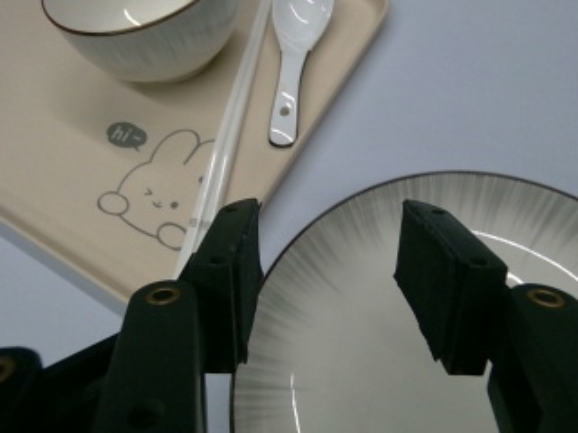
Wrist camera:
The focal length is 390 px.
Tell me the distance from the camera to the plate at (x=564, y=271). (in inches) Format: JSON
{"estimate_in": 6.7}

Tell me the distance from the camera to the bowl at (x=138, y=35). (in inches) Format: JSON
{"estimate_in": 7.9}

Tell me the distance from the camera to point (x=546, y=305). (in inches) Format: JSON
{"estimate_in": 2.6}

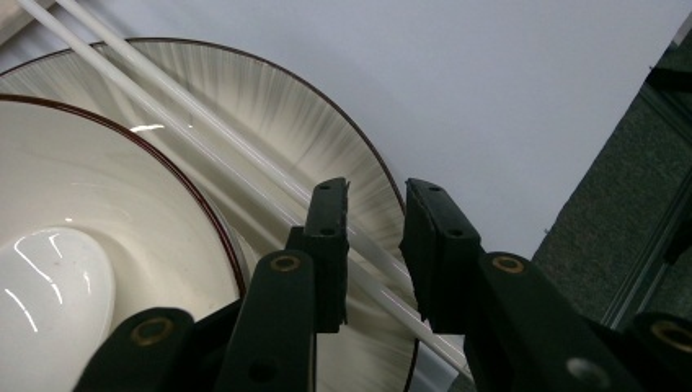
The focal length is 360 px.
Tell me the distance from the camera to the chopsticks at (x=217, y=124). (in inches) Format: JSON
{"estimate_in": 5.8}

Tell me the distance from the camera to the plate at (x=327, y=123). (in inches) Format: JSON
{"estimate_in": 5.5}

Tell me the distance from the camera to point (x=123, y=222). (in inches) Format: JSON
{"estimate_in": 4.8}

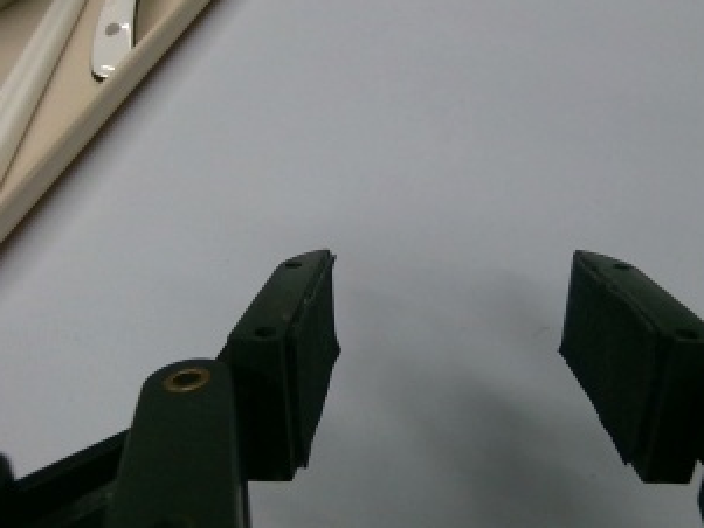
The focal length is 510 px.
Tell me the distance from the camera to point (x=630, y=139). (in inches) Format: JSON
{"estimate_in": 6.3}

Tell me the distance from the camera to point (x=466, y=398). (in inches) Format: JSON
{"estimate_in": 4.9}

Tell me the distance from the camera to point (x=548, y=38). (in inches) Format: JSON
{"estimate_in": 7.5}

